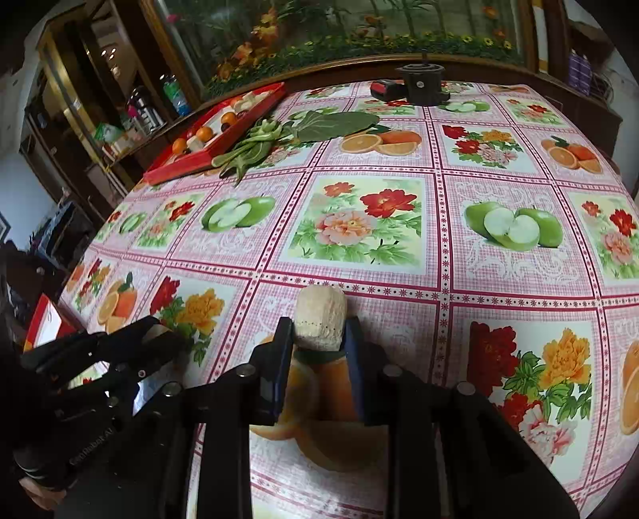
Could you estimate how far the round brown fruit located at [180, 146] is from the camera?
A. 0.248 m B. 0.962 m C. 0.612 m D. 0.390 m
D
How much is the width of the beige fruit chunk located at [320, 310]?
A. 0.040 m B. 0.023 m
B
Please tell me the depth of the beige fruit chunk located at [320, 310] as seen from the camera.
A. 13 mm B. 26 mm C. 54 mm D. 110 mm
D
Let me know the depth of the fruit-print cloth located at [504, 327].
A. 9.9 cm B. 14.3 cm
A
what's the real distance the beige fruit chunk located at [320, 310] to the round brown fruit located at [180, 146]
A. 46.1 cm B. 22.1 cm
A
